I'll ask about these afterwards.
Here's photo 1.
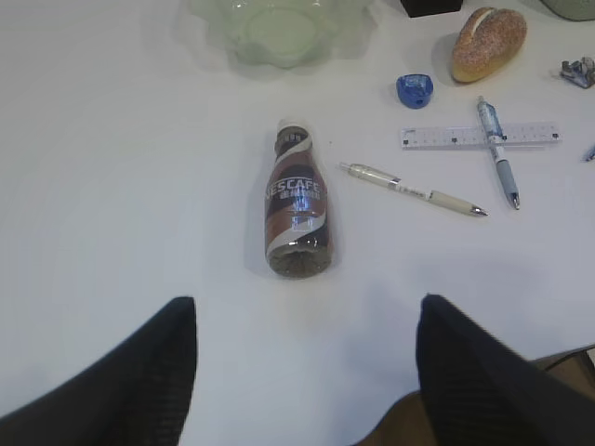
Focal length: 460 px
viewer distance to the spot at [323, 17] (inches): 23
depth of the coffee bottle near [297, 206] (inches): 15
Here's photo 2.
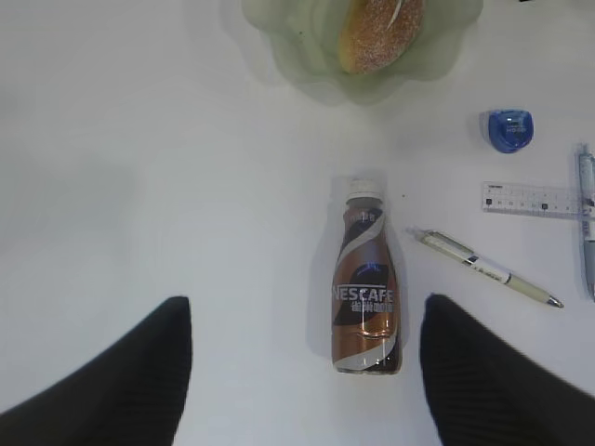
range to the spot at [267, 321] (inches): 17
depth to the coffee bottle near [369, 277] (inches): 15
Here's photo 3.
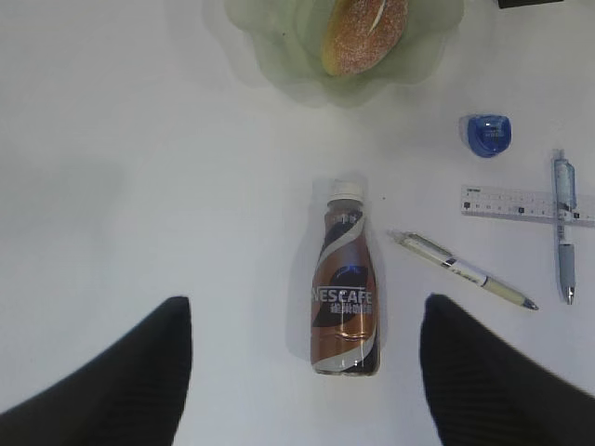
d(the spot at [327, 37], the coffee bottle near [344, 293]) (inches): 9
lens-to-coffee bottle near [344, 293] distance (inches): 15
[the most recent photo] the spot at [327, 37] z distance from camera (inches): 17
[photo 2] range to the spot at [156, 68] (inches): 18
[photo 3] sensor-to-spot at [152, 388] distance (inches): 4
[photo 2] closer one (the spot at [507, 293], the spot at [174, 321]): spot at [174, 321]
